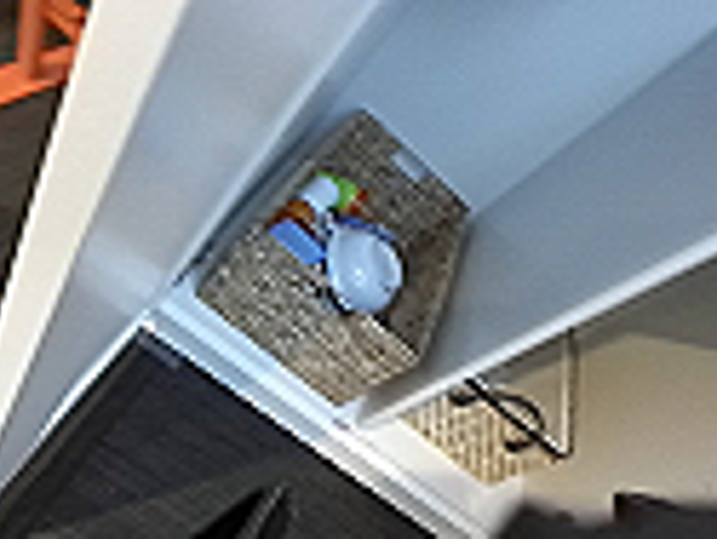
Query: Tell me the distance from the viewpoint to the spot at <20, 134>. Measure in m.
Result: 0.840
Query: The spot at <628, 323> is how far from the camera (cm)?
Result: 113.9
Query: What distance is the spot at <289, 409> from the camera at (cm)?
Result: 85.6
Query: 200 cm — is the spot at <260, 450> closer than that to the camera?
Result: Yes.
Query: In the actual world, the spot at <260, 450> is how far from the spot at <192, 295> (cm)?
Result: 27.8
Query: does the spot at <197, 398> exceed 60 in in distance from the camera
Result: No.
